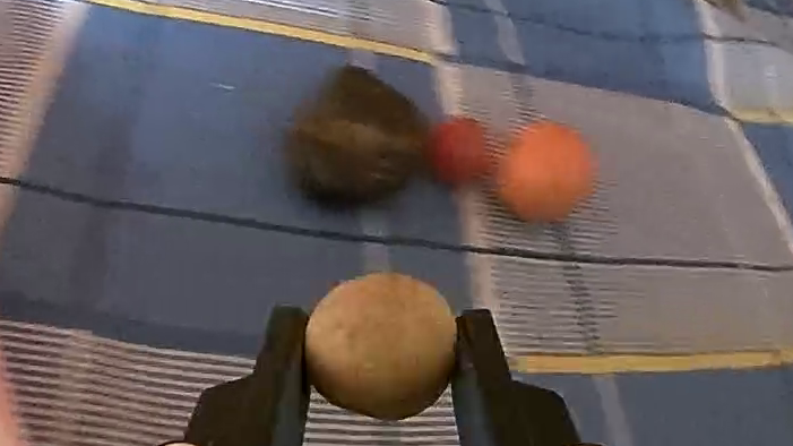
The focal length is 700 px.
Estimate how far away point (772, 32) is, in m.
0.449
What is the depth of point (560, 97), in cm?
32.7
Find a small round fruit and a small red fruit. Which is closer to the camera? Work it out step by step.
Small round fruit: at (382, 346), depth ≈ 10.2 cm
Small red fruit: at (457, 146), depth ≈ 25.8 cm
Compare the depths: 10.2 < 25.8
Closer to the camera: small round fruit
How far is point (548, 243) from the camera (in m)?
0.262
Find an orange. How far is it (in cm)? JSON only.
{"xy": [543, 171], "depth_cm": 24.6}
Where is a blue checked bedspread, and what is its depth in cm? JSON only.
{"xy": [664, 297], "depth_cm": 25.6}
